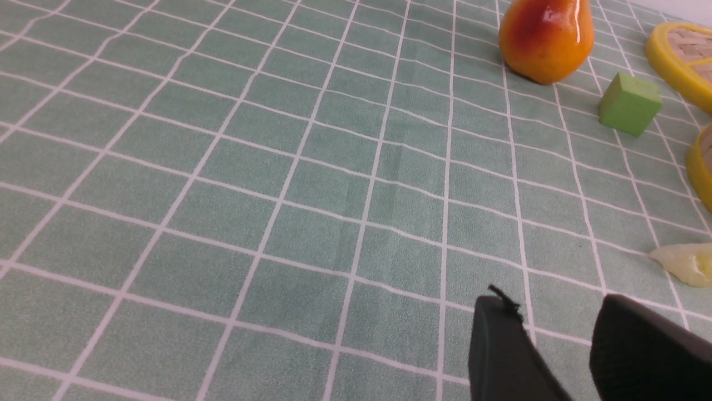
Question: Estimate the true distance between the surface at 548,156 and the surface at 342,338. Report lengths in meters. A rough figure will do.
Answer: The distance is about 0.23 m.

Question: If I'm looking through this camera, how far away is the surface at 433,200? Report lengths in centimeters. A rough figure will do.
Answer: Somewhere near 31 cm.

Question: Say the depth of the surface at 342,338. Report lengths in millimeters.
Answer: Close to 226 mm.

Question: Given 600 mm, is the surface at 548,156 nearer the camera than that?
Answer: yes

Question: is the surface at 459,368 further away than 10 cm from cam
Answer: yes

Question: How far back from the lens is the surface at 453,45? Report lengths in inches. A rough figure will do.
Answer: Its depth is about 18 in.

